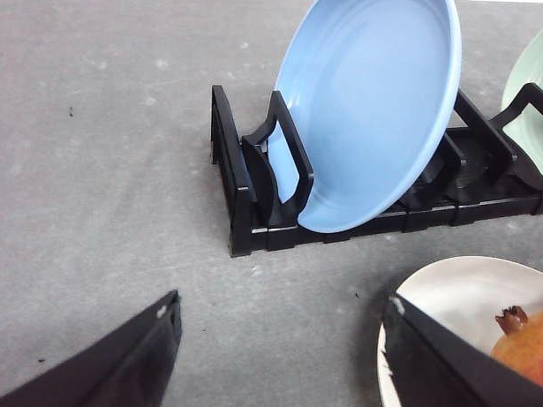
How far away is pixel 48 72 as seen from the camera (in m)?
0.45

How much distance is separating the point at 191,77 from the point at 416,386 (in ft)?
1.49

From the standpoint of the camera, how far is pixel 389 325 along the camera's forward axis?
0.11 meters

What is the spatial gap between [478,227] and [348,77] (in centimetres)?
18.9

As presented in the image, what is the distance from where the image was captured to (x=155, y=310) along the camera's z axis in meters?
0.11

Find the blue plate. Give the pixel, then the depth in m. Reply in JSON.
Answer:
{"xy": [369, 109], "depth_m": 0.303}

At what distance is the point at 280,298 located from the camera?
305 mm

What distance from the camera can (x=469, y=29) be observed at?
646 millimetres

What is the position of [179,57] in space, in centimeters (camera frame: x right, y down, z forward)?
(-11.4, -18.2, 50.7)

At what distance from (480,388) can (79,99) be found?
45.4cm

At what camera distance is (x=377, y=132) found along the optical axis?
0.29 m

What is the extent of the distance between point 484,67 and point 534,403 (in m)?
0.61

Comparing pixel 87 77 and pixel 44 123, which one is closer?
pixel 44 123

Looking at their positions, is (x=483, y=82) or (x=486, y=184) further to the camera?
(x=483, y=82)

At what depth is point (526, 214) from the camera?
39.1 cm

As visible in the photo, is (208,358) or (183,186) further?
(183,186)

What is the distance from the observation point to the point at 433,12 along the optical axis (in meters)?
0.25

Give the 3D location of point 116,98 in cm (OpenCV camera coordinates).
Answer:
(-16.7, -11.3, 43.9)
